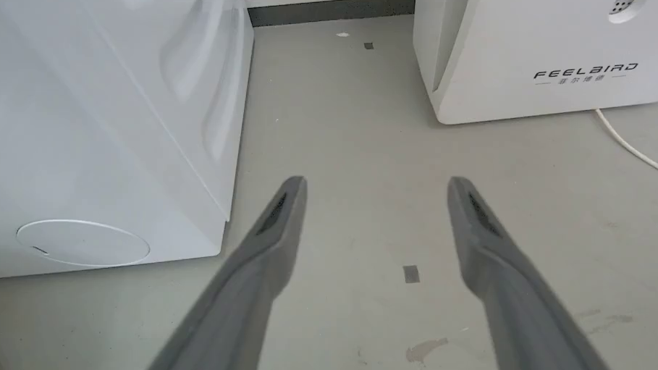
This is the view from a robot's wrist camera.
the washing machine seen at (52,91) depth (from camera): 22 cm.
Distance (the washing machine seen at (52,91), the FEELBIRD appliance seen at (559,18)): 45 cm.
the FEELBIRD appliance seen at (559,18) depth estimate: 35 cm.
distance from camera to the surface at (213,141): 44 cm.
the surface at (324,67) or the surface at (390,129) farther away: The surface at (324,67).
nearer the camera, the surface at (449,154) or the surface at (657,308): The surface at (657,308).
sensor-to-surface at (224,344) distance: 7 cm.
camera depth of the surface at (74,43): 22 cm.
